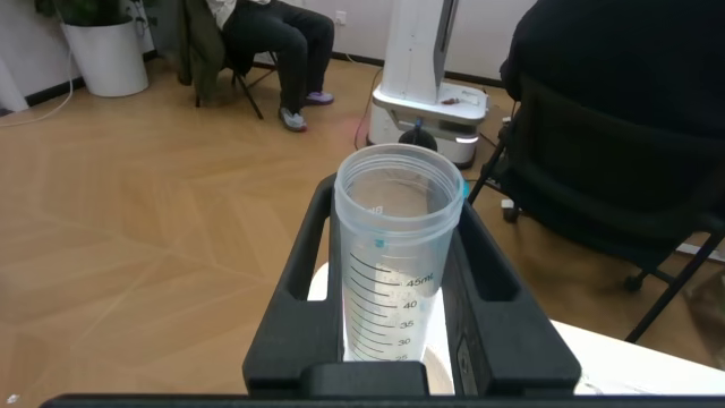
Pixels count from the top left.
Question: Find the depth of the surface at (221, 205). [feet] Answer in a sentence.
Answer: Relative to the camera, the surface at (221, 205) sits at a depth of 5.0 feet.

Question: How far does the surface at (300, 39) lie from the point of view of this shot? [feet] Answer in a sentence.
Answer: The distance between the lens and the surface at (300, 39) is 6.0 feet.

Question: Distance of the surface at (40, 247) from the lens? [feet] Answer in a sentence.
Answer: The distance between the lens and the surface at (40, 247) is 4.2 feet.

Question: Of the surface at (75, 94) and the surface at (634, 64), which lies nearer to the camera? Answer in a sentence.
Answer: Of the surface at (75, 94) and the surface at (634, 64), nearest the camera position is the surface at (634, 64).

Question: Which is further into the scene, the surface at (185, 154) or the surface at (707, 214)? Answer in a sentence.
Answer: Seen from the camera, of the surface at (185, 154) and the surface at (707, 214) the further one is the surface at (185, 154).

